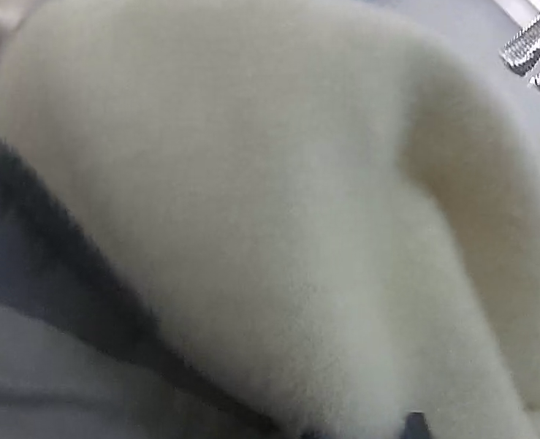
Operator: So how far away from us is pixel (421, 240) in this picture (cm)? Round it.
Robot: Roughly 15 centimetres
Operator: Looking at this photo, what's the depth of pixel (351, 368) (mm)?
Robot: Roughly 124 millimetres
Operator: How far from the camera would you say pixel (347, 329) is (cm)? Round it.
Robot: Roughly 13 centimetres
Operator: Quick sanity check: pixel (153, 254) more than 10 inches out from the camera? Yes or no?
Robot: No
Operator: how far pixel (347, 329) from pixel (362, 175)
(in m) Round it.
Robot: Roughly 0.04 metres
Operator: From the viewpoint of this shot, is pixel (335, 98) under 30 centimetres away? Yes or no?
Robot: Yes
